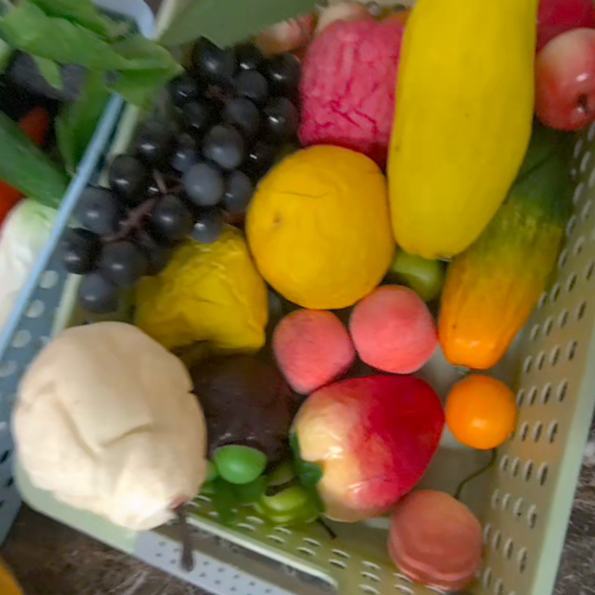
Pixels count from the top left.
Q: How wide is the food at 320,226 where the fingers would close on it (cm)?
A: approx. 6.4 cm
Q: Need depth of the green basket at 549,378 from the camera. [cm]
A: approx. 19.9 cm
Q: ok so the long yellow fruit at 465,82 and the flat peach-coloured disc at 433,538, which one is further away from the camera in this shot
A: the flat peach-coloured disc
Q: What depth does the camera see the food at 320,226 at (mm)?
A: approx. 208 mm
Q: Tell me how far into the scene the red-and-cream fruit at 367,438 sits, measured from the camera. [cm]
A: approx. 21.3 cm
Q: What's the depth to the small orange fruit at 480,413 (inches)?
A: approx. 8.7 in
